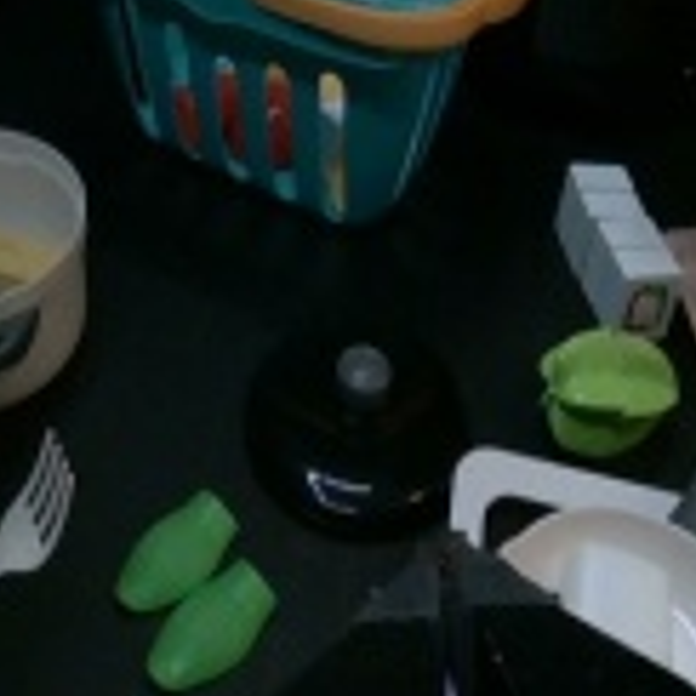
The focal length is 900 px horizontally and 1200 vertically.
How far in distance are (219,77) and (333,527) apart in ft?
0.773

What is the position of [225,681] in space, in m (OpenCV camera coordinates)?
(-0.050, 0.103, 0.364)

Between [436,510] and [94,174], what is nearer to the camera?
[436,510]

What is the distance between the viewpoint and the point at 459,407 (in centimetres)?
46.3

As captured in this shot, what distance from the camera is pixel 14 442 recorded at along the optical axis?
435mm

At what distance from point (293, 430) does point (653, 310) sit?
22.5cm

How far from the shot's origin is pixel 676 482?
0.456 m

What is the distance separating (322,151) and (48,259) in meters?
0.162

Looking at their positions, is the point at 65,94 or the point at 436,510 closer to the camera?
the point at 436,510

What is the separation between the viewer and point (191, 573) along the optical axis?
0.387 meters

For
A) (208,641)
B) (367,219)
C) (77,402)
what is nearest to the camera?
(208,641)

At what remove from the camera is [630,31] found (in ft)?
2.211

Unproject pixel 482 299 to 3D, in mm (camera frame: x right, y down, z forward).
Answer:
(80, -21, 533)

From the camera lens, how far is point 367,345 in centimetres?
47.3

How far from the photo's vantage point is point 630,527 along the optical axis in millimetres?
342

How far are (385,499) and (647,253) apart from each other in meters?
0.210

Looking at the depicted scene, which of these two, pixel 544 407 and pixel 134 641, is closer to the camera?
pixel 134 641

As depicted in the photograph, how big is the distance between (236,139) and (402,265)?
0.391 ft

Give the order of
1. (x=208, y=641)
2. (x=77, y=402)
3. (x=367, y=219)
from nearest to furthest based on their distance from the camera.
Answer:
(x=208, y=641) → (x=77, y=402) → (x=367, y=219)

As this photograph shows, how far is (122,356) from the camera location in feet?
1.563

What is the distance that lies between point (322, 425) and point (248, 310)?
0.314ft

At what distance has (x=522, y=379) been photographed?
49.3 cm

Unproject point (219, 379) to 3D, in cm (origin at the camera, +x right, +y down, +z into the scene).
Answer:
(-6.7, 1.3, 47.3)
